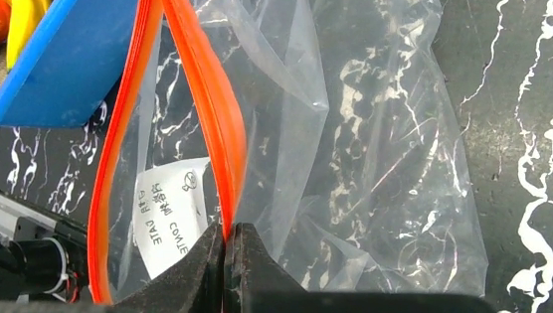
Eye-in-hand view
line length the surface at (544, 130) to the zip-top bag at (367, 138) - 4.6 inches
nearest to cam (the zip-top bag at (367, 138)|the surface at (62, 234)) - The zip-top bag at (367, 138)
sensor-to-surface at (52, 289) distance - 18.0 inches
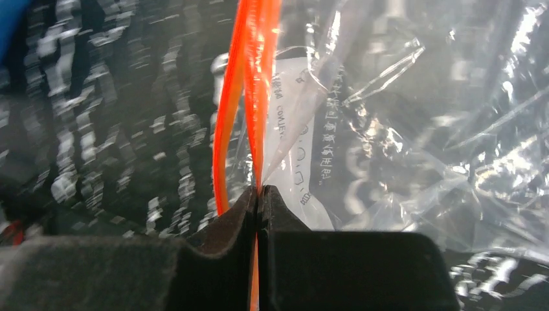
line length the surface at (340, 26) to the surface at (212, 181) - 7.3 inches
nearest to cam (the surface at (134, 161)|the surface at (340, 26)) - The surface at (340, 26)
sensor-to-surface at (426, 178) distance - 9.8 inches
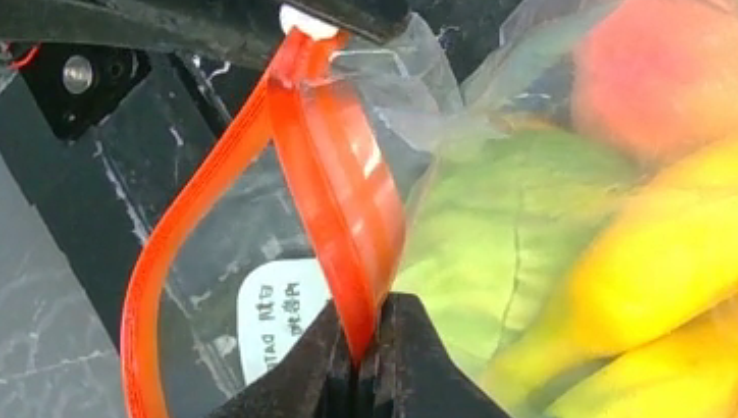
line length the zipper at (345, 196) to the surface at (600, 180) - 4.6 inches
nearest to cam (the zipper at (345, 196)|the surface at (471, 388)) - The surface at (471, 388)
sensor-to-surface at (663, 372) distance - 8.4 inches
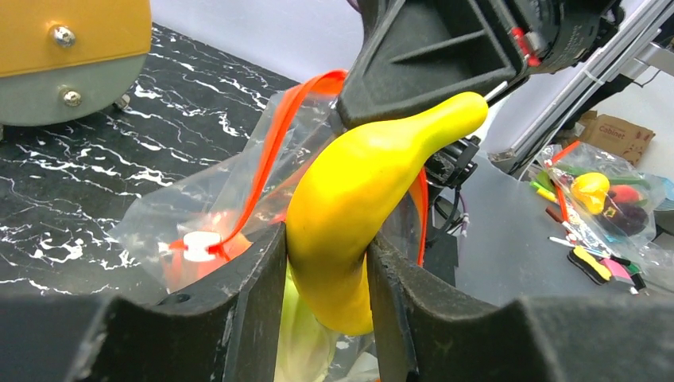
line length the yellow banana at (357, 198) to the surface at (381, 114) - 1.5 inches
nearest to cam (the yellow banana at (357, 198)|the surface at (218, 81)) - The yellow banana at (357, 198)
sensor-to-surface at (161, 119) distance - 20.5 inches
